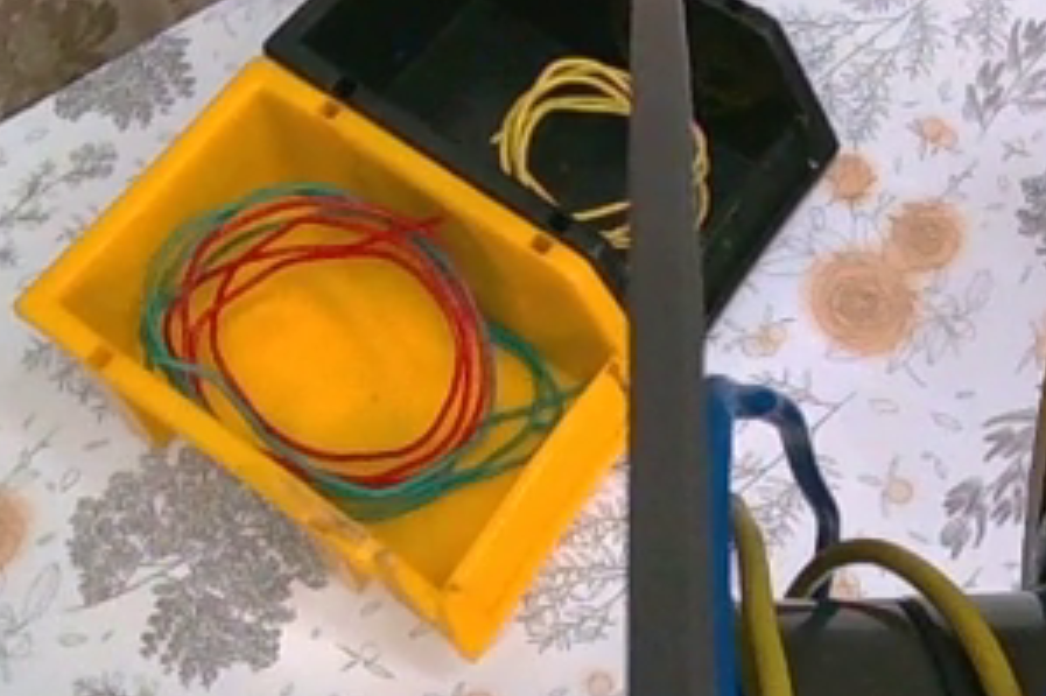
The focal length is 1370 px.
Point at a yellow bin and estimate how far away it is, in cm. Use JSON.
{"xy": [344, 348], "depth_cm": 51.0}
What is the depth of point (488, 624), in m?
0.44
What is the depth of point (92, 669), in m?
0.46
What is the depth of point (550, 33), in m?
0.57
